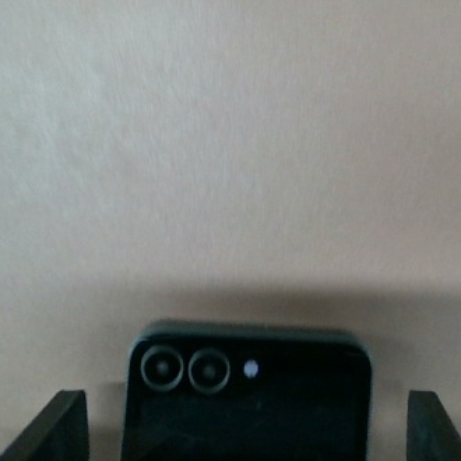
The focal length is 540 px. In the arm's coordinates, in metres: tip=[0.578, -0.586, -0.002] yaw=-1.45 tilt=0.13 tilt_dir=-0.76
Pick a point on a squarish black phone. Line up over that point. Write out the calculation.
Squarish black phone: pixel (245, 437)
Where the gripper would land: (248, 403)
Offset right in the image ≈ -0.001 m
Offset up in the image ≈ -0.004 m
Image right, in the arm's axes = (cos(yaw), sin(yaw)) = (cos(-1.45), sin(-1.45)) = (0.121, -0.993)
Image up, in the arm's axes = (-sin(yaw), cos(yaw)) = (0.993, 0.121)
Move = offset right * image right + offset up * image up = -0.001 * (0.121, -0.993) + (-0.004) * (0.993, 0.121) = (-0.004, 0.001) m
New position = tip + move = (0.578, -0.586) + (-0.004, 0.001) = (0.574, -0.585) m
Distance to move = sqrt((-0.004)^2 + 0.001^2) = 0.004 m
Lined up to begin with (within 0.02 m)? 0.004 < 0.02, so yes
